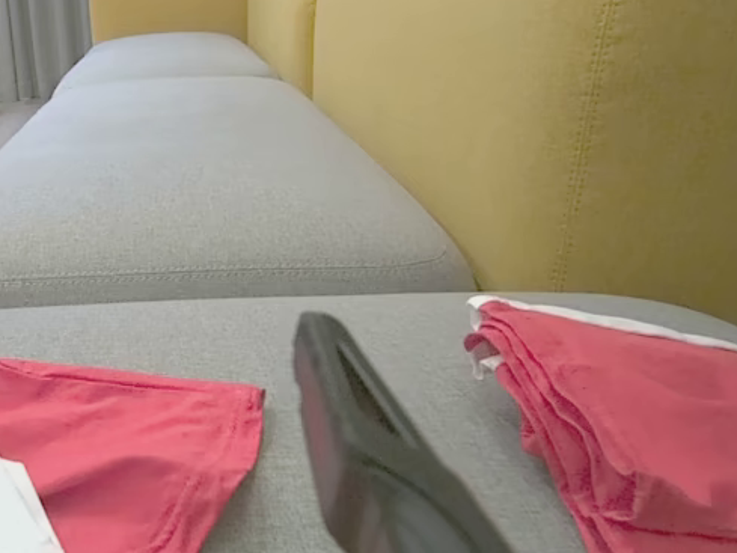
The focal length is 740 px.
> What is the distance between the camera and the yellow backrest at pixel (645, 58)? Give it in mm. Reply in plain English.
About 618 mm.
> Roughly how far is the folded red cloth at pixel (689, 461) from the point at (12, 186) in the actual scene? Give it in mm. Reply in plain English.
roughly 684 mm
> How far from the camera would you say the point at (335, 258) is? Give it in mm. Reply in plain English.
Approximately 675 mm.
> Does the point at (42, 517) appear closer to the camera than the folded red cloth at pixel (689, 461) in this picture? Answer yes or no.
Yes.
